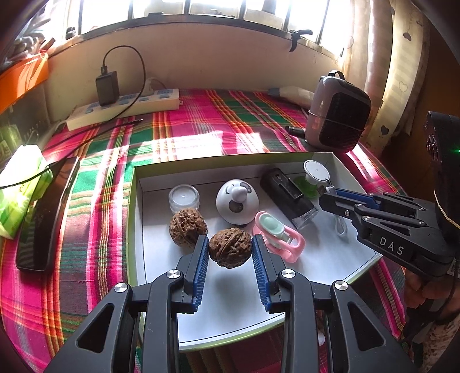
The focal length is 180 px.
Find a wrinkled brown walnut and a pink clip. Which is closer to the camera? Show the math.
Wrinkled brown walnut: at (230, 246), depth ≈ 10.5 cm
Pink clip: at (288, 251), depth ≈ 13.2 cm
Depths: 10.5 < 13.2
Answer: wrinkled brown walnut
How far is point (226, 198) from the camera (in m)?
0.151
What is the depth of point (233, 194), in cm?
15.2
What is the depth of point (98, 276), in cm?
10.5
